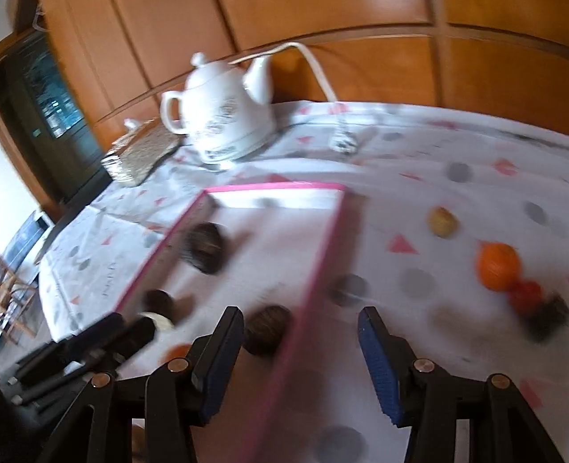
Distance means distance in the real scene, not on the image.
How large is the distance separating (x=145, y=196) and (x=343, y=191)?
1.346 feet

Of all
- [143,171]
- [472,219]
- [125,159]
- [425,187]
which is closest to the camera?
[472,219]

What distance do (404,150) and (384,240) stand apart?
6.34 inches

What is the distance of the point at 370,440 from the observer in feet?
0.406

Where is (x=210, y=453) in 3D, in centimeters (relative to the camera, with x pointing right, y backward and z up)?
(-5.4, -13.8, -15.2)

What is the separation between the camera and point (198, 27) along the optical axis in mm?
454

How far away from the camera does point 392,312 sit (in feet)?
0.599

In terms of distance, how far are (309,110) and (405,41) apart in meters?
0.204

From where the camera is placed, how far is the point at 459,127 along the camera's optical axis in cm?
31.9

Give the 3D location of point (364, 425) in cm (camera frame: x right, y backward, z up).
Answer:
(4.7, -13.2, -11.9)

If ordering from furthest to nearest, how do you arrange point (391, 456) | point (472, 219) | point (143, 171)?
point (143, 171) → point (472, 219) → point (391, 456)

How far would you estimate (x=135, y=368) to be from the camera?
0.676 ft

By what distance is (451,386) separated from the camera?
59 millimetres

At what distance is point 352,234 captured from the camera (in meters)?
0.247

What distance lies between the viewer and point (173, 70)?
1.922 feet

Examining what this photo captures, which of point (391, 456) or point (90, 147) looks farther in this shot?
point (90, 147)

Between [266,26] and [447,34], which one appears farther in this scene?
[266,26]

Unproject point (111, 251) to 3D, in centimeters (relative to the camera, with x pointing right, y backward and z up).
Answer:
(-28.8, -38.8, -3.0)

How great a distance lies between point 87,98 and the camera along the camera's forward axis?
0.945 metres

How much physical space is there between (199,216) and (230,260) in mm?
96

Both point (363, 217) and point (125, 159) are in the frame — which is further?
point (125, 159)

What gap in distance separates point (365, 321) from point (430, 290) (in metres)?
0.110

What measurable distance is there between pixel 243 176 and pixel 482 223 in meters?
0.292
